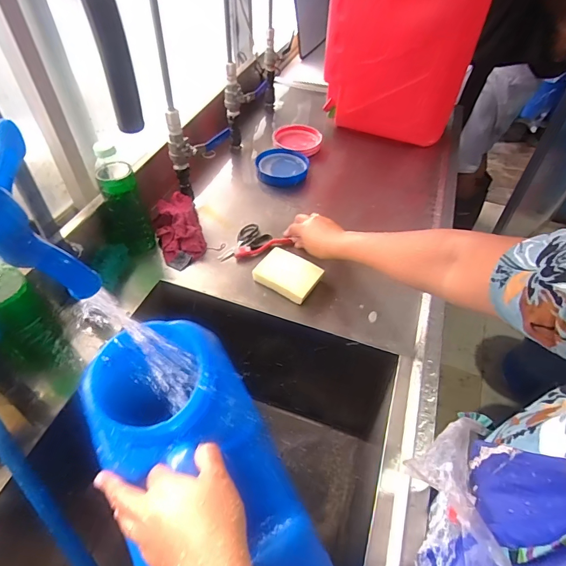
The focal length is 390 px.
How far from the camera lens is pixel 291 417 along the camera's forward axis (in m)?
0.87

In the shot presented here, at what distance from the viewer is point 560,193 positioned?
78.98 inches

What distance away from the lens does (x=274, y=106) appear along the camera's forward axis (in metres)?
1.10

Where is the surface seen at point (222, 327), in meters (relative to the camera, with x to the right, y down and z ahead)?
(-0.132, 0.096, 0.837)

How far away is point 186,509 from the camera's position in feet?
0.97

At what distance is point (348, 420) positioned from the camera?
2.808 ft

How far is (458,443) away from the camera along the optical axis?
327 millimetres

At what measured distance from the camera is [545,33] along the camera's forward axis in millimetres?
1148

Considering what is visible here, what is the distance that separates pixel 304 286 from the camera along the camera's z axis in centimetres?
65.0

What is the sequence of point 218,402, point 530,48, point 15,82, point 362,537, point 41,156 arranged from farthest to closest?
1. point 530,48
2. point 362,537
3. point 41,156
4. point 15,82
5. point 218,402

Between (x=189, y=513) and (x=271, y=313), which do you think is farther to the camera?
(x=271, y=313)

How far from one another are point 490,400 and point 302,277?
3.799 feet

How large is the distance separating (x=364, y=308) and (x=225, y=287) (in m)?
0.24

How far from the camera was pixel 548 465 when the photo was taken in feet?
0.81

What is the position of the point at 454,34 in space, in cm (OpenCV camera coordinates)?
(35.9, -52.1, 80.7)

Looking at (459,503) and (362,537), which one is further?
(362,537)

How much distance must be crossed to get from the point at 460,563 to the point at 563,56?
4.886ft

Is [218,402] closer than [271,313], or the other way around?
[218,402]

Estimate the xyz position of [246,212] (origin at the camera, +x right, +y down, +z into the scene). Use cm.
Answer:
(-7.6, -14.7, 80.0)

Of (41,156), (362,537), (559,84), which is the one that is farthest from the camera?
(559,84)

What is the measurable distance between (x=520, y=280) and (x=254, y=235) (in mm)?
500

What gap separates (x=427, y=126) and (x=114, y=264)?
2.890 feet

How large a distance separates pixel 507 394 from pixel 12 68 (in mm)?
1692
